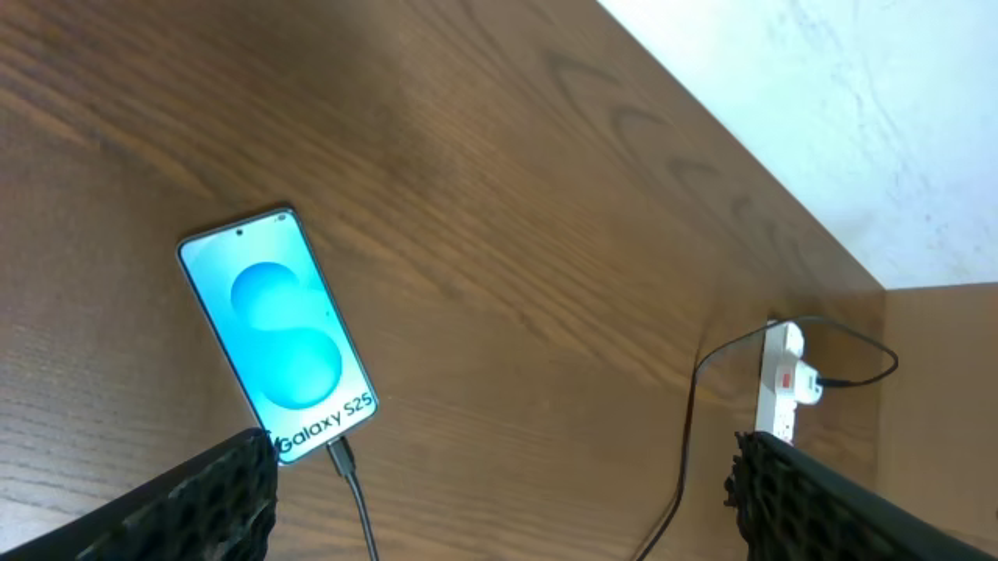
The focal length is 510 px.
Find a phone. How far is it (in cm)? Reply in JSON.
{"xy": [247, 262], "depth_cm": 29.8}
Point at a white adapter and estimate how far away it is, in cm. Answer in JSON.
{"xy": [788, 381], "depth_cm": 62.6}
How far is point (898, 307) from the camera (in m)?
0.955
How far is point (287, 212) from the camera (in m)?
0.314
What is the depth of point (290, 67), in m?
0.329
